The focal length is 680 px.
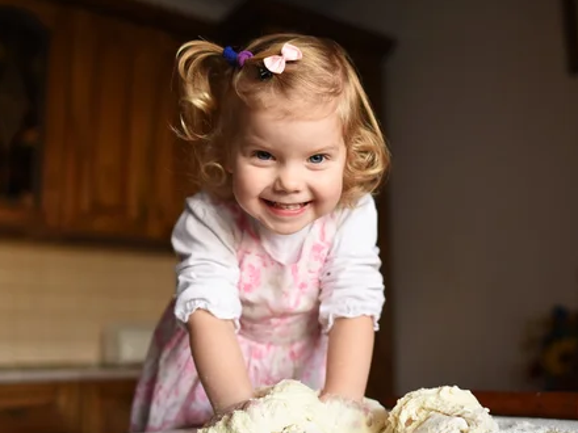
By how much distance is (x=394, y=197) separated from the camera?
8.72ft

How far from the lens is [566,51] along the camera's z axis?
6.75 ft

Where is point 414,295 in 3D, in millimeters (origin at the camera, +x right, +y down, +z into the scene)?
(471, 299, 2531)

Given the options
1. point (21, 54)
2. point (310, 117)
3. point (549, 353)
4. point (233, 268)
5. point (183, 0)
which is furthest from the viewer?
point (183, 0)

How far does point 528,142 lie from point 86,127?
1.51 m

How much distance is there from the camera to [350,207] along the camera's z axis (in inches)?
38.1

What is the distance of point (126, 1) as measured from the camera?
2510 mm

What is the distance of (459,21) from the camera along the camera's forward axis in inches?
96.2

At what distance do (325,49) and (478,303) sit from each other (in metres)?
1.62

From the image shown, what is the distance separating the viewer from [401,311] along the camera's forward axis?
2.58m

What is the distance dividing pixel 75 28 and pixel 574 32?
66.1 inches

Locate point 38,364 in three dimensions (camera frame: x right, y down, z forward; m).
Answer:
(-0.93, 0.55, 2.55)

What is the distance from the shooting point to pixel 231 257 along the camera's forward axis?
0.94 meters

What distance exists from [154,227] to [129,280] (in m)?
0.37

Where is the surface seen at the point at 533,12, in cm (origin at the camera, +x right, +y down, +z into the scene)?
(79, -66, 217)

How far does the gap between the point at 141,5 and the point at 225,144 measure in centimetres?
187

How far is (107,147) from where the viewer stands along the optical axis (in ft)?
8.10

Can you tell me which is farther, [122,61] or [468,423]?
[122,61]

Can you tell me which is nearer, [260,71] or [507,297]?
[260,71]

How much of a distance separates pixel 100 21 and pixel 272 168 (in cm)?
196

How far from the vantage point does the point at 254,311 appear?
989mm

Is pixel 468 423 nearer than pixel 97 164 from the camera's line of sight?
Yes

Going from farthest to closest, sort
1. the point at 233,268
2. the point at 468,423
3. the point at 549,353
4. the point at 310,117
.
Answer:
the point at 549,353 > the point at 233,268 > the point at 310,117 > the point at 468,423
